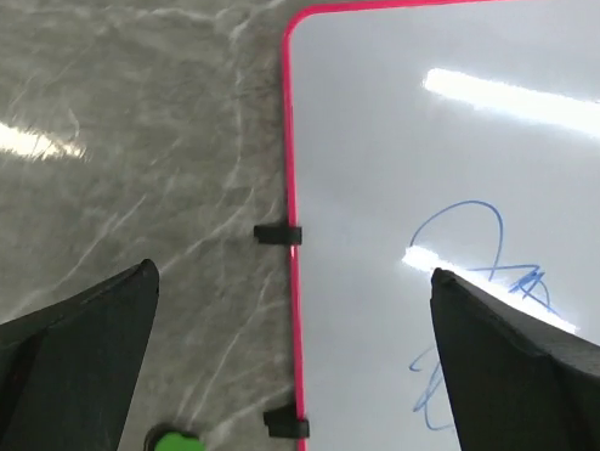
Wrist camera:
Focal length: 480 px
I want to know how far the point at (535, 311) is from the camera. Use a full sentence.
Seen from the camera, the point at (535, 311) lies at a depth of 324 mm.

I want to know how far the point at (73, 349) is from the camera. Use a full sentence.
Seen from the camera, the point at (73, 349) lies at a depth of 99 mm.

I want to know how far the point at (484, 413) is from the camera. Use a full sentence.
Seen from the camera, the point at (484, 413) lies at a depth of 100 mm.

